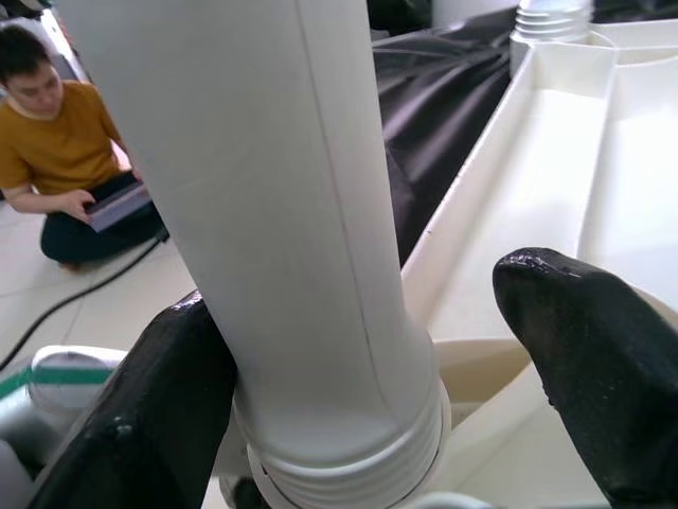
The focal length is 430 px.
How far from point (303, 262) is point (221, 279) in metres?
0.015

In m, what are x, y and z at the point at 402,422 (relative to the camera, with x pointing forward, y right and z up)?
(0.081, 0.012, -0.033)

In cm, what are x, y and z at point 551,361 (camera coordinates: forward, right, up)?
(7.9, 3.9, -2.1)

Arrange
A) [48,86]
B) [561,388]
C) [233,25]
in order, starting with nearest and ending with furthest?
[233,25], [561,388], [48,86]

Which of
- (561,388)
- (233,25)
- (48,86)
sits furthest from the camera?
(48,86)

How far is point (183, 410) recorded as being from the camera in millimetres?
65

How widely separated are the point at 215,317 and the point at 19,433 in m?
0.284

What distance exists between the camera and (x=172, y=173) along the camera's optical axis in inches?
2.29

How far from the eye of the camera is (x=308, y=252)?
2.35 inches

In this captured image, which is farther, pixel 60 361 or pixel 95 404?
pixel 60 361

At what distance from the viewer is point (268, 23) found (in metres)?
0.050

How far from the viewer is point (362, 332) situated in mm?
70

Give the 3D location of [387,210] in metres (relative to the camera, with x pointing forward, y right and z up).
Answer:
(0.065, 0.007, 0.006)

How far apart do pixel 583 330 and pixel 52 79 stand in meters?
1.318

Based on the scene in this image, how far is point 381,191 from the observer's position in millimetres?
63

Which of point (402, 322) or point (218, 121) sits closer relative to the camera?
point (218, 121)

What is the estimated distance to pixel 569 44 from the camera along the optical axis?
0.297 metres

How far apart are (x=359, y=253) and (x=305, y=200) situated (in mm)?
12

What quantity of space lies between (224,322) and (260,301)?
0.012 meters

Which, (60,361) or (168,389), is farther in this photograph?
(60,361)

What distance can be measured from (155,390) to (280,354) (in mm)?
20

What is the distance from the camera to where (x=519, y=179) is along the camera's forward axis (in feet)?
0.802

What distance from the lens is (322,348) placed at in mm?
70
